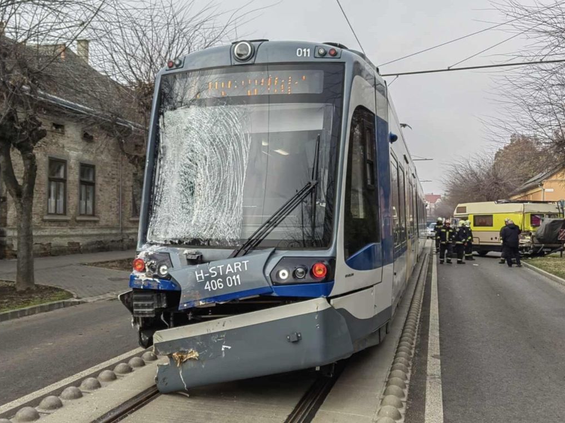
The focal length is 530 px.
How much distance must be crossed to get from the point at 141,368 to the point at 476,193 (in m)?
54.0

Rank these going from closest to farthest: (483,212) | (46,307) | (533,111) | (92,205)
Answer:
(46,307), (533,111), (92,205), (483,212)

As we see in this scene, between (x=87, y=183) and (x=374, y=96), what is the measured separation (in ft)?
58.7

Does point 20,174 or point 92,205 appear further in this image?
point 92,205

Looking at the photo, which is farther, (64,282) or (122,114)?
(122,114)

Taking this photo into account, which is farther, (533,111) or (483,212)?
(483,212)

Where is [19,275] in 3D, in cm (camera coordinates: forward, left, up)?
(1122, 573, -141)

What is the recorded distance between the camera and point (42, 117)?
18274 millimetres

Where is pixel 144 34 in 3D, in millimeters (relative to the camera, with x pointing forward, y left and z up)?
(16130, 4253, 5469)

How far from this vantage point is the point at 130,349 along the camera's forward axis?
22.3 feet

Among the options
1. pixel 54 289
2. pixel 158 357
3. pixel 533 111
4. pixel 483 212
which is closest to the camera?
pixel 158 357

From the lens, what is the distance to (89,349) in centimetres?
686

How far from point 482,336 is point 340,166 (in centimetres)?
488

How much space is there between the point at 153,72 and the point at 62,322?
395 inches

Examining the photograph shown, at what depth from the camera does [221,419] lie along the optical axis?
4.29m

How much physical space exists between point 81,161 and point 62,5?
12.6m

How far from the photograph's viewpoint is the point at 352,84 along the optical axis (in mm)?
4984

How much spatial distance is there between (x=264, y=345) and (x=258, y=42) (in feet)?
9.40

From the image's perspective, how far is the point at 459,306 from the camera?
11.2m

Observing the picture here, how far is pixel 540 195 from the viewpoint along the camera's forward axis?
53106 mm

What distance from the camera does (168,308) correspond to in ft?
15.7

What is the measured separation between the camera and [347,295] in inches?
185

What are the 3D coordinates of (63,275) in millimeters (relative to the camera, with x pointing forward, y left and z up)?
(14311, 6050, -1768)
